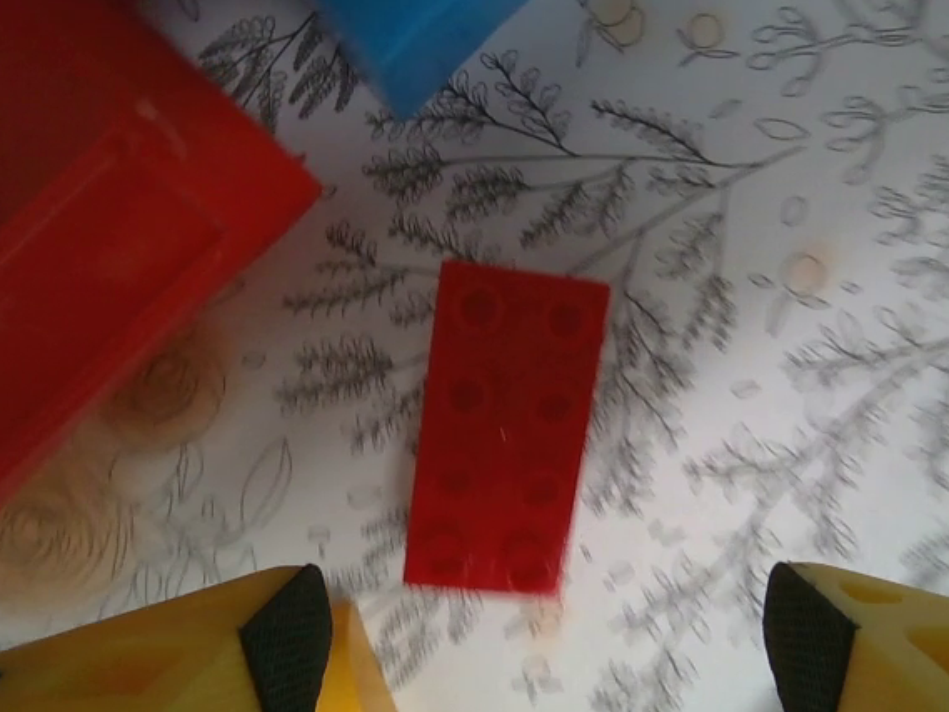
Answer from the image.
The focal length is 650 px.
Prompt: Which of these two is farther away from the gripper's fingertips: the red brick near <506, 451> or the matt table cover near <863, 290>?
[A] the matt table cover
[B] the red brick
Response: A

Prompt: If the gripper wants to line up with the red bin near <112, 240>, which way should it move laterally?
[A] right
[B] left
Response: B

Prompt: With respect to the red bin near <112, 240>, is the blue bin near <432, 15> on the right or the left as seen in the photo?
[A] right
[B] left
Response: A

Prompt: From the camera's point of view, does the blue bin near <432, 15> need to move closer or farther to get to the matt table cover near <863, 290>?
[A] farther
[B] closer
Response: A

Prompt: Considering only the image's vertical axis, to reach the red brick near <506, 451>, which way does the red bin near <112, 240> need to move?
[A] up
[B] down
Response: B

Prompt: To reach where the matt table cover near <863, 290> sits, must the red bin near <112, 240> move closer to the camera or farther from the camera?
[A] closer
[B] farther
Response: B

